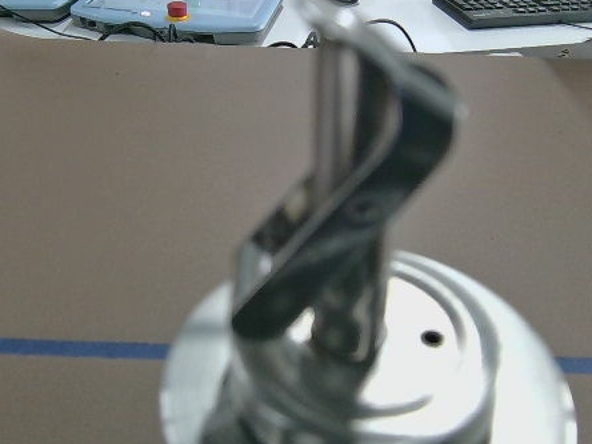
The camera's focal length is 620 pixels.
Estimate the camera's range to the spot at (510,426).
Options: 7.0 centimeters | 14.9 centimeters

14.9 centimeters

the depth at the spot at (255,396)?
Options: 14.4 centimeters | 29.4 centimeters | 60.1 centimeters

14.4 centimeters

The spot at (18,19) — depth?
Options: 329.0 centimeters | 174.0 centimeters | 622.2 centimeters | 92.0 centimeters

92.0 centimeters

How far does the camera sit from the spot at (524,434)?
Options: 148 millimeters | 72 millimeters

148 millimeters

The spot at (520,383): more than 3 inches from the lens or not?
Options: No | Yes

Yes

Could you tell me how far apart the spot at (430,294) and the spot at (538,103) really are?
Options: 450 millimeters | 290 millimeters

450 millimeters

